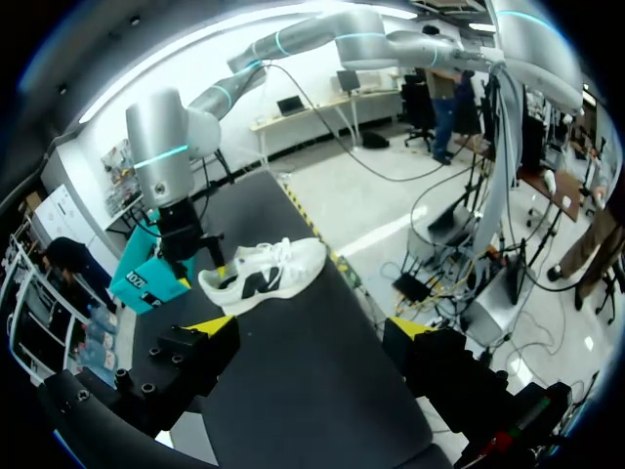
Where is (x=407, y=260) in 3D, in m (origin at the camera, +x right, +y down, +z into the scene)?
(0.580, 0.126, 1.154)

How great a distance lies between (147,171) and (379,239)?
1.53m

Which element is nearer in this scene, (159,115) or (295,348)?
(159,115)

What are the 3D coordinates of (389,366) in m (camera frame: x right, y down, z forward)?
(0.130, 0.215, 0.283)

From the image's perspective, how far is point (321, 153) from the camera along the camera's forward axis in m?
3.08

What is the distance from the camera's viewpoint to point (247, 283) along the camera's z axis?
1.306ft

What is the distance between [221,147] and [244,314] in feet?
9.95

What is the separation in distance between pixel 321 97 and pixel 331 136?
776 millimetres

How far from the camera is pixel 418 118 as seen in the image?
2.26 meters

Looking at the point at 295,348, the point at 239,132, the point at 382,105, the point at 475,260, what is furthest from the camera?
the point at 382,105

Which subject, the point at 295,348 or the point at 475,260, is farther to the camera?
the point at 475,260

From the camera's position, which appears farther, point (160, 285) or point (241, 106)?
point (241, 106)

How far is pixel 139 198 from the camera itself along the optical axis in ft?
7.30

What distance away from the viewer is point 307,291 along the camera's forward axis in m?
0.44

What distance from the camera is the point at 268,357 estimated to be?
351mm

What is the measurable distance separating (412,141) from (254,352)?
3.40 metres

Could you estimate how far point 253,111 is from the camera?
2.58m

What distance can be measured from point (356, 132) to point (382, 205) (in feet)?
6.13

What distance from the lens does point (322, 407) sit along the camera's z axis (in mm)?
259

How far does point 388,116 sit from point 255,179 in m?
3.78

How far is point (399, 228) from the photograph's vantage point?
1567mm

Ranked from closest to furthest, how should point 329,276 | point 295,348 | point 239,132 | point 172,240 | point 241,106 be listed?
point 172,240, point 295,348, point 329,276, point 241,106, point 239,132

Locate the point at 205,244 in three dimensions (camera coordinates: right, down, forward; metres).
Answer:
(-0.201, 0.010, 0.354)
